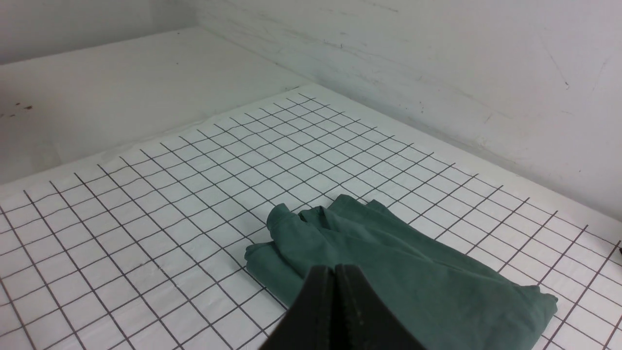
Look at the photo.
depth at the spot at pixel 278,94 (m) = 1.187
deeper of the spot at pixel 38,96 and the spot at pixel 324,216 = spot at pixel 38,96
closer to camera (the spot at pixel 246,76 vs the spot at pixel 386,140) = spot at pixel 386,140
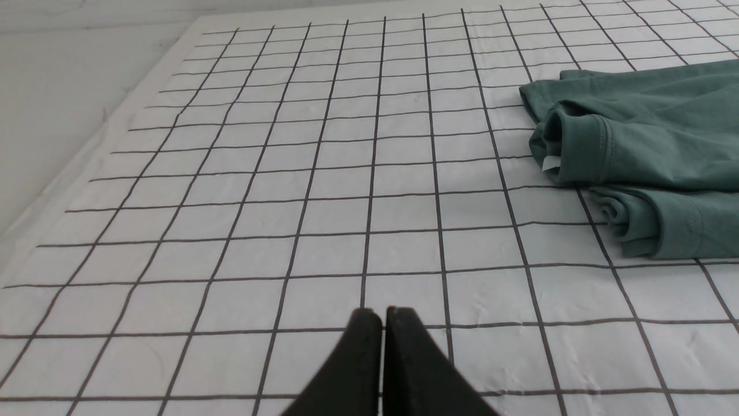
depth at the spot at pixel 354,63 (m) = 0.559
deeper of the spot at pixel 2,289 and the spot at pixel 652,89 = spot at pixel 652,89
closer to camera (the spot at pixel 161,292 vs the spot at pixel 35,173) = spot at pixel 161,292
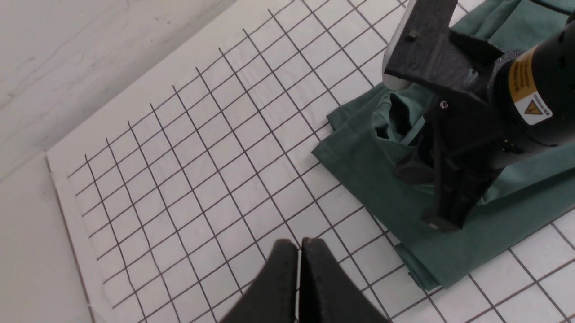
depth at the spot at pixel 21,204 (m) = 0.698
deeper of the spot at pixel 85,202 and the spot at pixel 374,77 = spot at pixel 85,202
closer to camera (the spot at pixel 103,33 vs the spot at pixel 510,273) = spot at pixel 510,273
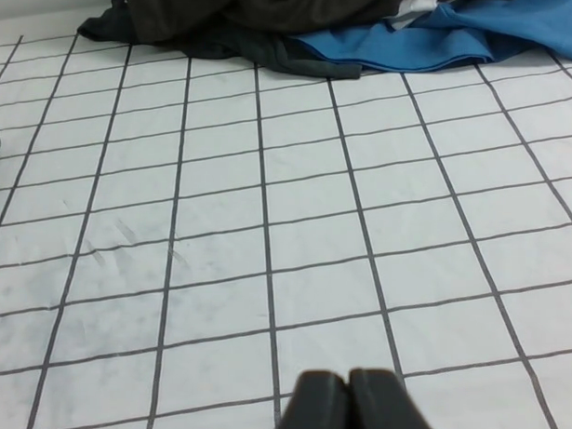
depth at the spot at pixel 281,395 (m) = 0.347
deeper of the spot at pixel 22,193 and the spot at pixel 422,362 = spot at pixel 22,193
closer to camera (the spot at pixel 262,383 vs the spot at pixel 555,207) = spot at pixel 262,383
